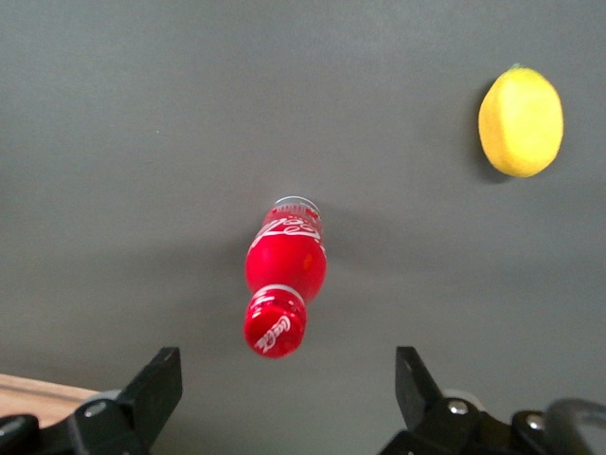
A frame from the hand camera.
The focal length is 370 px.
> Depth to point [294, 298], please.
About 0.16 m.
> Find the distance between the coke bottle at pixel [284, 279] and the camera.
About 0.17 m.
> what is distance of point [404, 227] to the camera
About 0.33 m.
